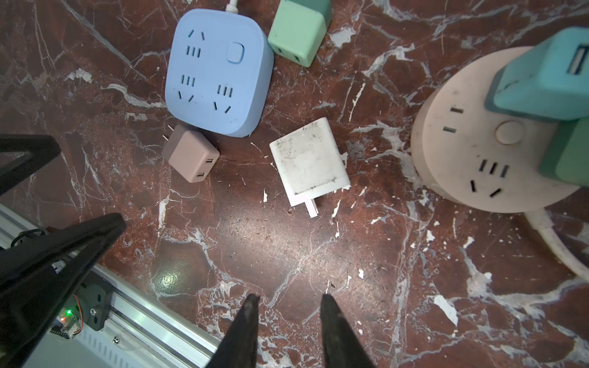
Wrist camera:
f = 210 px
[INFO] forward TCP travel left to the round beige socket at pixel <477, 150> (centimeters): 7
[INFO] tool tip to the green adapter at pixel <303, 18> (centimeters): 19
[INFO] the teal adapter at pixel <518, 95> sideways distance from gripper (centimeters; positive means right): 13
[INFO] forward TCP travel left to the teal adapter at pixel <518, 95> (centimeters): 6
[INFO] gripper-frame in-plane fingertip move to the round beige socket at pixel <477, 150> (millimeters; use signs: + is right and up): [133, 44]
